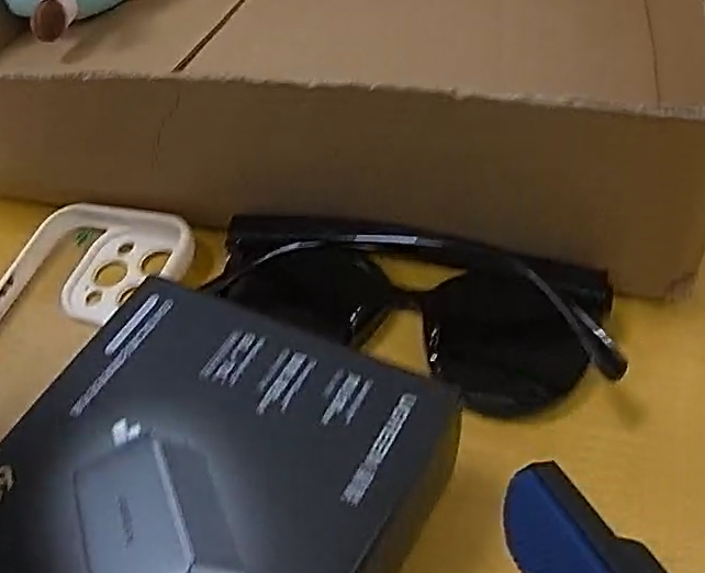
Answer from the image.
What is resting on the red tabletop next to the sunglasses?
The tabletop is yellow, not red.
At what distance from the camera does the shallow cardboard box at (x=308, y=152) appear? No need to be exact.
22 cm
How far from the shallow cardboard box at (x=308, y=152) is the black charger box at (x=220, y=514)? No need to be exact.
12 cm
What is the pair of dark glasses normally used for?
Shielding eyes from bright sunlight.
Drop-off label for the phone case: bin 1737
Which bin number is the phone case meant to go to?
The phone case should go to bin 1737.
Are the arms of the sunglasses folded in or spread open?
Folded in.
